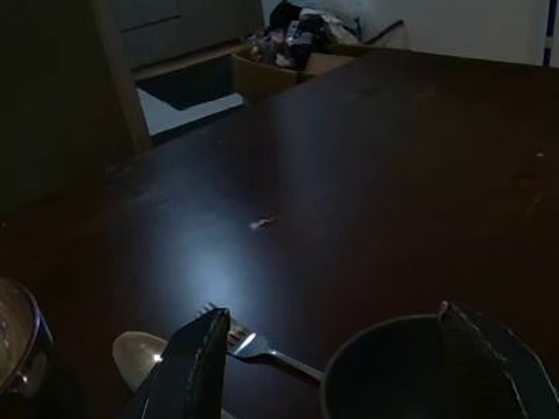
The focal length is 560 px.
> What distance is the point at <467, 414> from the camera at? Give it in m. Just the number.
0.092
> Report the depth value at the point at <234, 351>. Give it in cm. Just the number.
35.8
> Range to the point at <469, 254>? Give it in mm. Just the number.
412
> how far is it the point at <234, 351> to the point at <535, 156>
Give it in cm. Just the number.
35.2
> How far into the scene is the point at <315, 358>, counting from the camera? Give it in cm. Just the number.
34.3
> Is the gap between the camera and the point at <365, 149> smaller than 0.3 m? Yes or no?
no
